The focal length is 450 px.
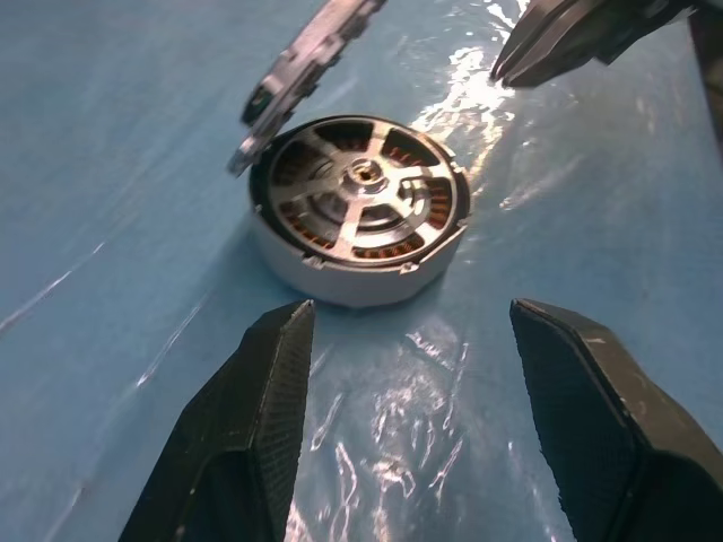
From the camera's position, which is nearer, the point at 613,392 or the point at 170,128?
the point at 613,392

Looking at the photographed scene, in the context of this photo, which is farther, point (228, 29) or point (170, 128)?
point (228, 29)

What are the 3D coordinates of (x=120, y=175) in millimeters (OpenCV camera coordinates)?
(-124, -50, 221)

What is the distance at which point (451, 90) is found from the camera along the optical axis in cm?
29.9

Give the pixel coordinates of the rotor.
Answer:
(362, 203)

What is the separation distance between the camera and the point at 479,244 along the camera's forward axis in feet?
0.72

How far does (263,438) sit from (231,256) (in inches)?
5.72

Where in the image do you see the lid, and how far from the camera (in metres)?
(306,68), 0.131 metres

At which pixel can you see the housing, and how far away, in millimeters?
[359, 272], 164 millimeters

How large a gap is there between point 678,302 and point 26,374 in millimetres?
282

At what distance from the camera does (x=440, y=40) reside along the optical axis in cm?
34.2

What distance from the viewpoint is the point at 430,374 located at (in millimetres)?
175

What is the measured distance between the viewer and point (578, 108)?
30.6 cm

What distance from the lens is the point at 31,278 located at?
0.593ft

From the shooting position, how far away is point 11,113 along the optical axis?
0.783ft

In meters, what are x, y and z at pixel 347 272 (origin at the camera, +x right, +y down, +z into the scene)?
(-0.006, -0.001, 0.164)

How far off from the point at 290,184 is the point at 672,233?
0.21 metres

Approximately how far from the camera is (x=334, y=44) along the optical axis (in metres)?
0.13

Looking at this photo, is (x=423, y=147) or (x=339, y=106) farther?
(x=339, y=106)

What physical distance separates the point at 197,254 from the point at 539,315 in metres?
0.15
